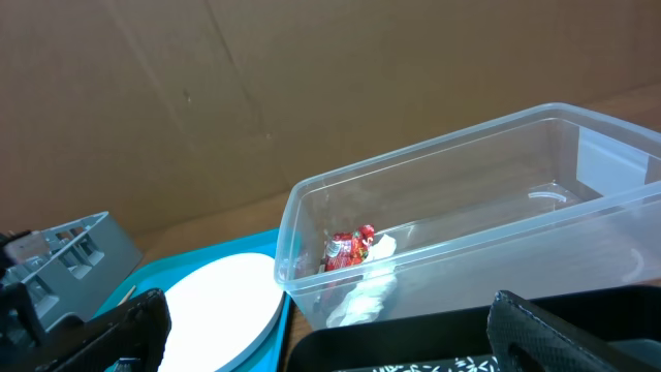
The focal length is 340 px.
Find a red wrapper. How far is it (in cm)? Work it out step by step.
Location: (347, 247)
Edge pixels: (325, 253), (371, 242)
Size in the image = sqrt((371 - 325)^2 + (253 - 242)^2) = 47 px
True size ≈ 5.5 cm
Depth = focal length * true size / size in the image = 340 * 5.5 / 47 = 39.8 cm
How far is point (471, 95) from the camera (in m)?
0.57
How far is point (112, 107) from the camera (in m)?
0.60
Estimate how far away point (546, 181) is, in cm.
40.5
